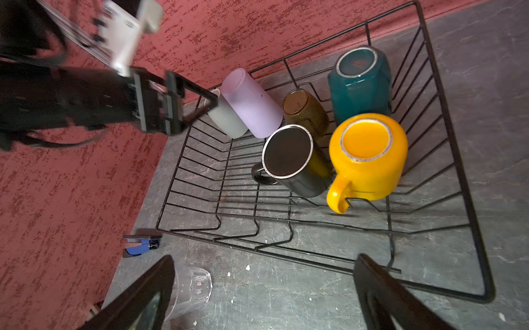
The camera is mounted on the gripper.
Q: Depth reading at the black mug at <296, 165>?
A: 9.6 inches.
Q: What size is the yellow mug at <368, 146> along its longest edge?
A: 3.9 inches.
Q: How far would I have to move to get from the black mug at <296, 165> to the dish rack at <219, 209> in a straight line?
A: 11.2 inches.
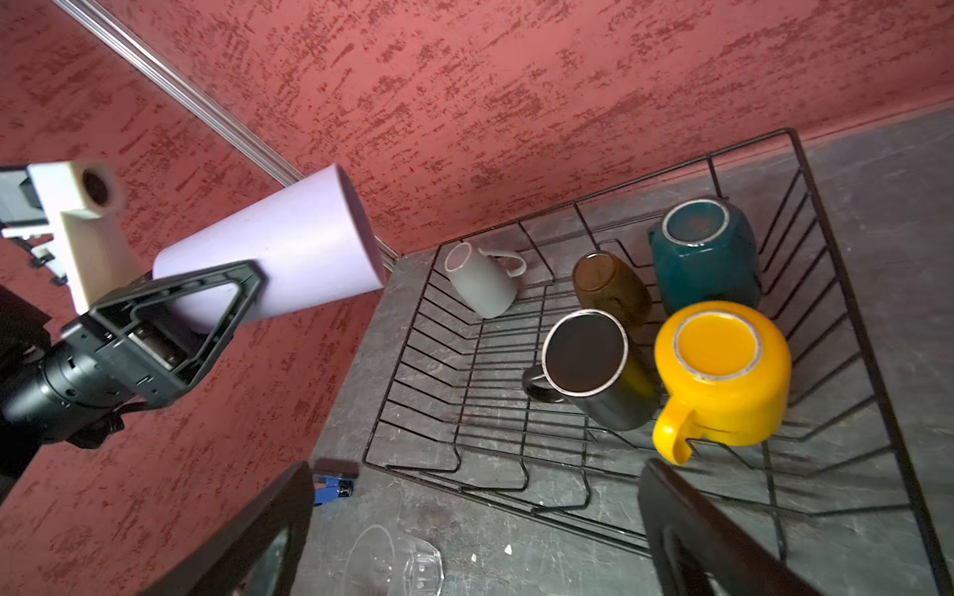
Q: Depth reading at the dish rack at <820, 489>?
A: 10.1 inches.
Q: How far would I have to move to get from the black mug at <591, 371> to the yellow mug at <723, 358> in a straight line?
A: 3.7 inches.
